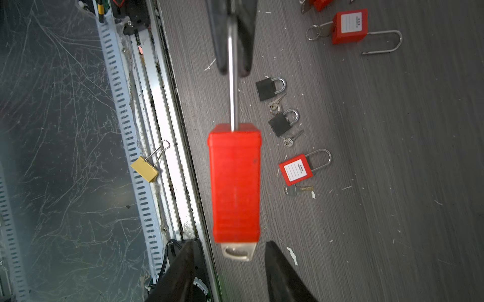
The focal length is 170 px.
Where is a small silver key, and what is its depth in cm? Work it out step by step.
Position in the image: (291, 191)
Opposite edges: (284, 192), (313, 187)
Size in the image = sqrt((313 - 284)**2 + (192 - 187)**2) = 29 px
Physical size ~ 5.2 cm
Depth = focal length * physical size / size in the image = 170 * 5.2 / 29 = 30.5 cm
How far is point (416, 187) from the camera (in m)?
0.280
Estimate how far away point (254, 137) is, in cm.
6.2
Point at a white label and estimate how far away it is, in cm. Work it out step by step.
Position in the image: (295, 169)
Opposite edges: (286, 174), (303, 166)
Size in the image = sqrt((303 - 286)**2 + (174 - 166)**2) = 19 px
Physical size ~ 3.1 cm
Depth = focal length * physical size / size in the image = 170 * 3.1 / 19 = 27.7 cm
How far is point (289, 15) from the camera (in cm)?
30.5
